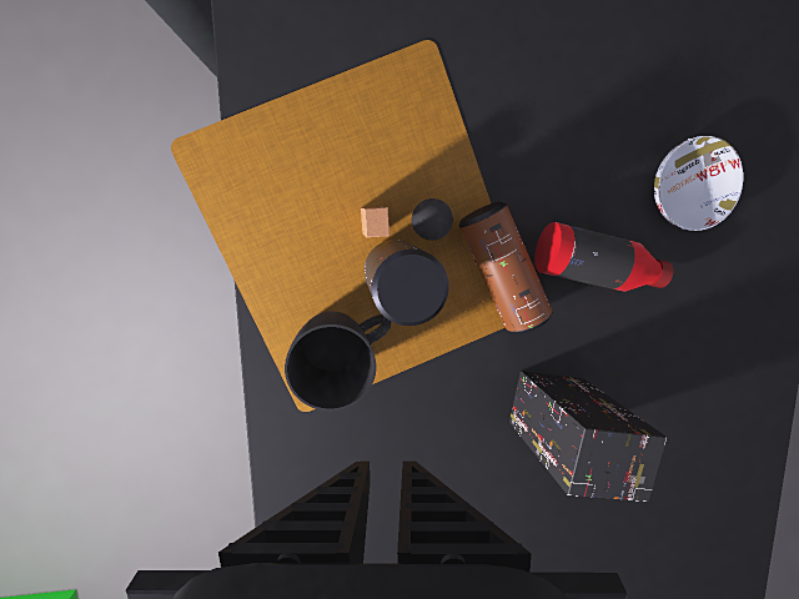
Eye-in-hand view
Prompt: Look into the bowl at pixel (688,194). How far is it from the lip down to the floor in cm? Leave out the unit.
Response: 2.7

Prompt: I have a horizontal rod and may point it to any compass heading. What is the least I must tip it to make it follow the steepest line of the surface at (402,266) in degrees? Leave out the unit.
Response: 0

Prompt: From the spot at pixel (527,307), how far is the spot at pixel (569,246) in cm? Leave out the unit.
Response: 7.5

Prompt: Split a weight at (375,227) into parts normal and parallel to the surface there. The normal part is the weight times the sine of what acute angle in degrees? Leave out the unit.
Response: 90

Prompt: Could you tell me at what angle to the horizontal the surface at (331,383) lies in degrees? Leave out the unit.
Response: 84

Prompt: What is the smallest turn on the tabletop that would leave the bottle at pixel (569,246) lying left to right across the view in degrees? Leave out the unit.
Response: 13

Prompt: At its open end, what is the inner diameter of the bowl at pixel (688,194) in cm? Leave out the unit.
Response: 9.8

